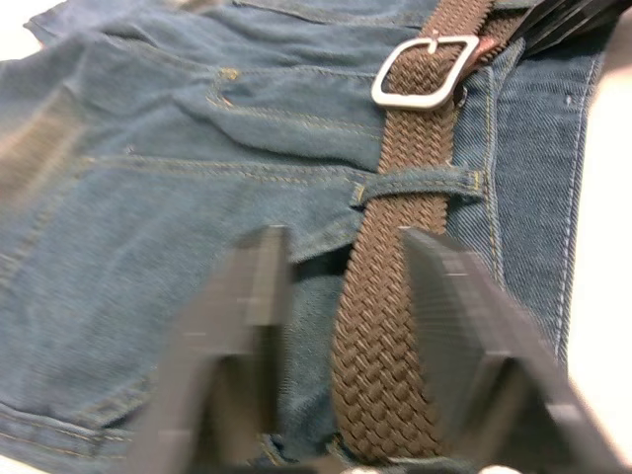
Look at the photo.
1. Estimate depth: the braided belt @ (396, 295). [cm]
Maybe 12.3 cm.
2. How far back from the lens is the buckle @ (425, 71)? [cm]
It's roughly 18.2 cm from the lens.
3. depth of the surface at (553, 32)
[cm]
Maybe 18.3 cm.
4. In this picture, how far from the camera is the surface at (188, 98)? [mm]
About 272 mm from the camera.
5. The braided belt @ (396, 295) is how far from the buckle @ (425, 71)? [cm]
Looks like 11.5 cm.
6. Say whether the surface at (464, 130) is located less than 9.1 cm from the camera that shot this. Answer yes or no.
No
